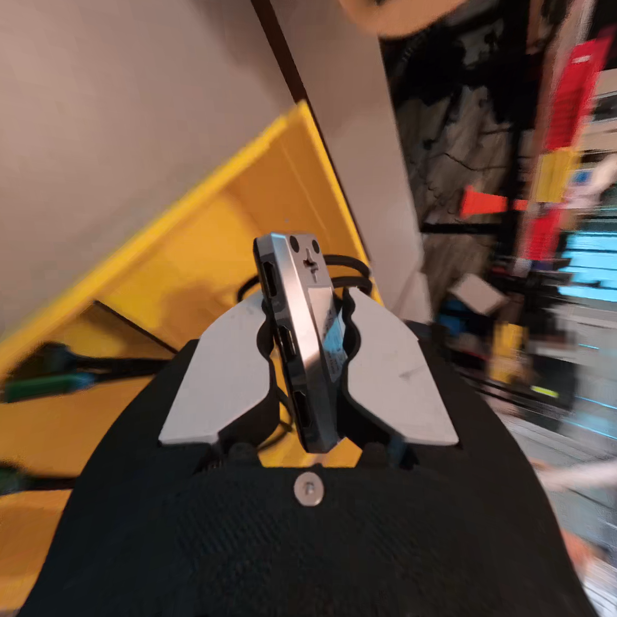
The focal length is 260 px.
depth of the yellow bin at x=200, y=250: 22 cm.
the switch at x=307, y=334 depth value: 10 cm.
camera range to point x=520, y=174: 138 cm.
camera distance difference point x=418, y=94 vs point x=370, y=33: 119 cm.
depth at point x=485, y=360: 285 cm.
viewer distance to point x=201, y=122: 20 cm.
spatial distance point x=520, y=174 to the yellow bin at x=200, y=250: 181 cm.
